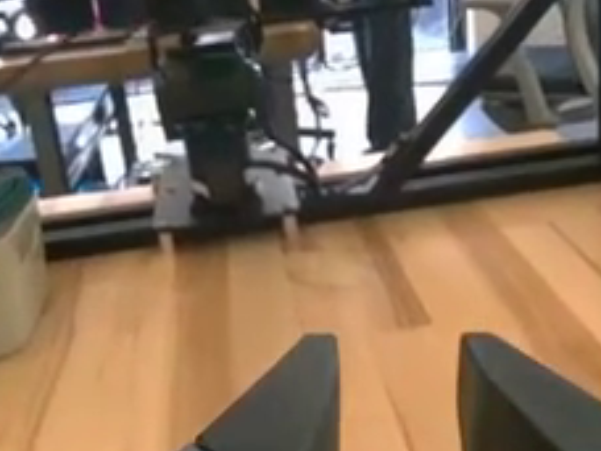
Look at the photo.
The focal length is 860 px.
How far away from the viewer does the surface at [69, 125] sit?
Approximately 2128 millimeters.

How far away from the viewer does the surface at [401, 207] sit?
Approximately 755 millimeters.

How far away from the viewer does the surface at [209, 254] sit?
Approximately 714 millimeters.

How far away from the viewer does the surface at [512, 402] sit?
Approximately 83 millimeters.

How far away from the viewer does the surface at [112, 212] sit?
Approximately 788 millimeters.

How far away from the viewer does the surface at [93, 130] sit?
Approximately 2929 millimeters.

